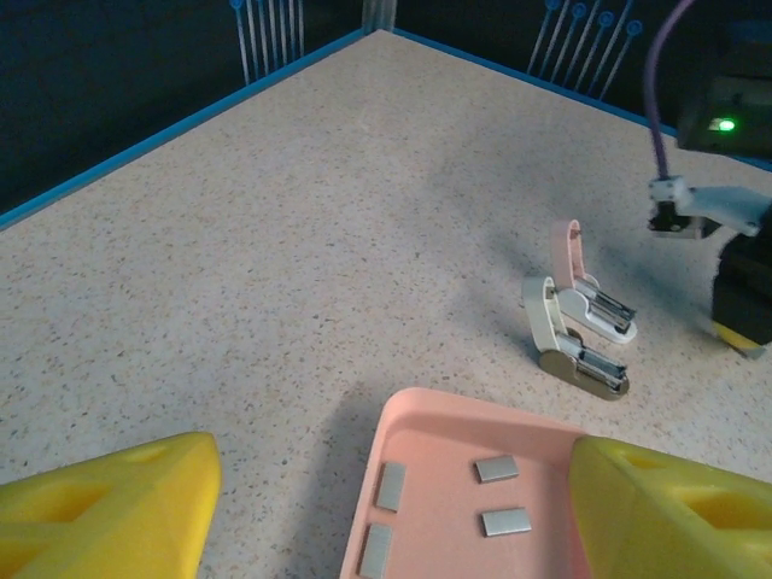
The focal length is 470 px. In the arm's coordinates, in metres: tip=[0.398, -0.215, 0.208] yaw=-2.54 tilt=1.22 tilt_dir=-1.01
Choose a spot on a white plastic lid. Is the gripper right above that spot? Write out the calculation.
White plastic lid: pixel (538, 316)
Spot straight below the gripper: below the picture
Error right in the picture ≈ 0.113 m
Error up in the picture ≈ 0.161 m
Picture right, in the arm's axes = (cos(yaw), sin(yaw)) = (cos(-2.54), sin(-2.54)) = (-0.824, -0.566)
Picture up, in the arm's axes = (-sin(yaw), cos(yaw)) = (0.566, -0.824)
Move = error right * picture right + error up * picture up = 0.113 * (-0.824, -0.566) + 0.161 * (0.566, -0.824) = (-0.002, -0.197) m
Target = tip + move = (0.398, -0.215) + (-0.002, -0.197) = (0.396, -0.412) m
Distance to move = sqrt((-0.002)^2 + (-0.197)^2) = 0.197 m
Lined up (within 0.02 m)? 0.197 >= 0.02, so no
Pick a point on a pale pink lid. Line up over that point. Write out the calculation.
Pale pink lid: pixel (568, 255)
Spot straight below the gripper: below the picture
Error right in the picture ≈ 0.146 m
Error up in the picture ≈ 0.218 m
Picture right, in the arm's axes = (cos(yaw), sin(yaw)) = (cos(-2.54), sin(-2.54)) = (-0.824, -0.566)
Picture up, in the arm's axes = (-sin(yaw), cos(yaw)) = (0.566, -0.824)
Move = error right * picture right + error up * picture up = 0.146 * (-0.824, -0.566) + 0.218 * (0.566, -0.824) = (0.003, -0.262) m
Target = tip + move = (0.398, -0.215) + (0.003, -0.262) = (0.401, -0.477) m
Distance to move = sqrt(0.003^2 + (-0.262)^2) = 0.262 m
Lined up already (within 0.02 m)? 0.262 >= 0.02, so no
